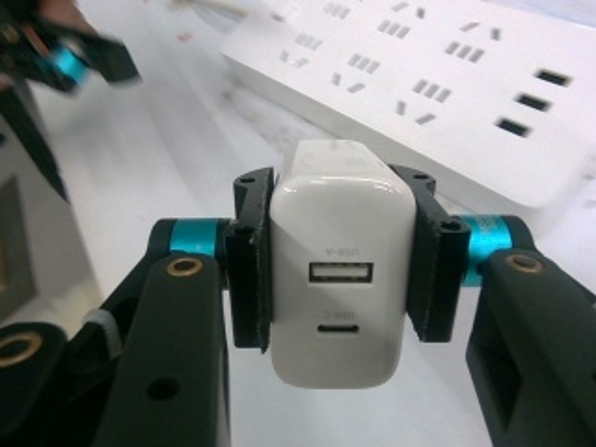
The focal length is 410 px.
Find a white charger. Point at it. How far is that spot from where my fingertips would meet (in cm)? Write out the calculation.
Where the fingertips would meet: pixel (329, 246), depth ≈ 11.2 cm
White charger: pixel (343, 202), depth ≈ 8.8 cm
Ahead = object depth - fingertip depth = 8.8 - 11.2 = -2.4 cm
Right of the fingertips ≈ 0.1 cm
Down from the fingertips ≈ -1.1 cm
Straight-line distance = √(ahead² + right² + down²) = √((-2.4)² + 0.1² + (-1.1)²) = 2.6 cm
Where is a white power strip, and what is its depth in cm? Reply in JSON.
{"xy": [483, 86], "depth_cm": 17.8}
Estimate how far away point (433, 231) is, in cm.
8.4
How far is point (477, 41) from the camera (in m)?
0.189
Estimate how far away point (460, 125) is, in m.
0.175
